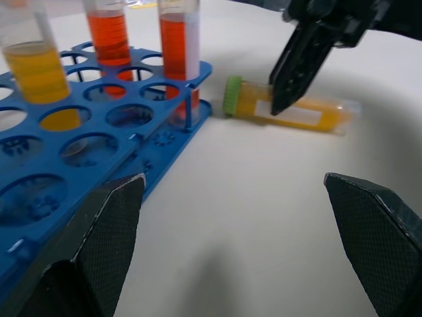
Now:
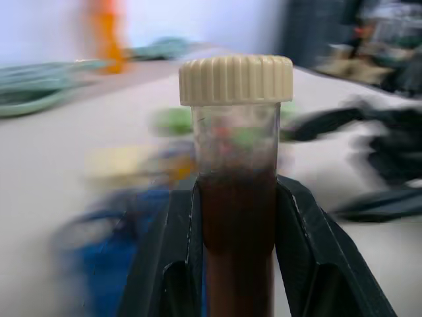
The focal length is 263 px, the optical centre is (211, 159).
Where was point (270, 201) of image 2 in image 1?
on the gripper
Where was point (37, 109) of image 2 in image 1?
out of view
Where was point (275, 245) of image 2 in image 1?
on the gripper
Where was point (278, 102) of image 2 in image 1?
moved
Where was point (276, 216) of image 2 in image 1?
on the gripper
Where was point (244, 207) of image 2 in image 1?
moved
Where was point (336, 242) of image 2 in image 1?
on the gripper
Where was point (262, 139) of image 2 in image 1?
moved
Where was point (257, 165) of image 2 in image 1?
moved
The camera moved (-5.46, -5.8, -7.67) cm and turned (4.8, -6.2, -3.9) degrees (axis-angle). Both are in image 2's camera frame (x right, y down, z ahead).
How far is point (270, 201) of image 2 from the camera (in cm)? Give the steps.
Same point in image 1: it moves with the camera, so can't triangulate
Depth by eye ≈ 8.2 cm
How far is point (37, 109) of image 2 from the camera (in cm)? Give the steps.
Same point in image 1: out of view, so can't triangulate
Depth by eye ≈ 44.5 cm
